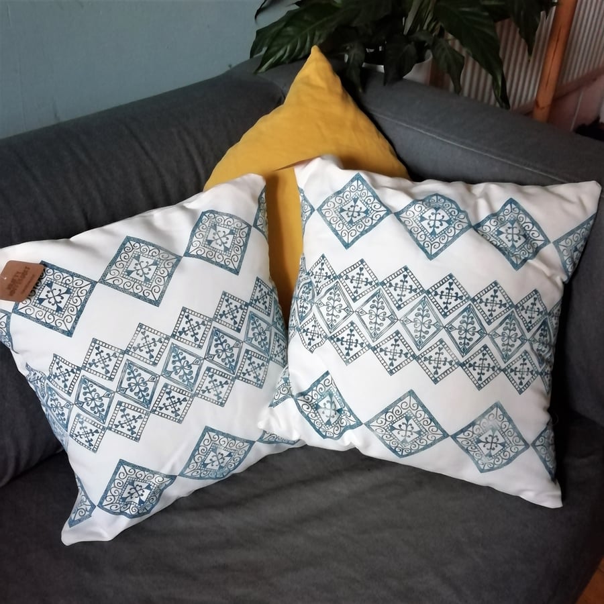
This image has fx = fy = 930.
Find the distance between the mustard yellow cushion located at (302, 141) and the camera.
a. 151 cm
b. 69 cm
a
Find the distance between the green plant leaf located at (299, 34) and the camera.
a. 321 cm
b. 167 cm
b
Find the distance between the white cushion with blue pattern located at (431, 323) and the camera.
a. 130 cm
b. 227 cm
a
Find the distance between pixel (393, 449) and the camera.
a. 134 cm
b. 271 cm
a
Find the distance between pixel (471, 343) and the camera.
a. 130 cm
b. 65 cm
a
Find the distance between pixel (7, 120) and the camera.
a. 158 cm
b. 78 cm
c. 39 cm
a
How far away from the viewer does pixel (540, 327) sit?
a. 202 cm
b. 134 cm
b
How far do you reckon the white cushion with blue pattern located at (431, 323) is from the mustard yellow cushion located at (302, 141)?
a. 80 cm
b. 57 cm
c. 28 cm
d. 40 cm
d
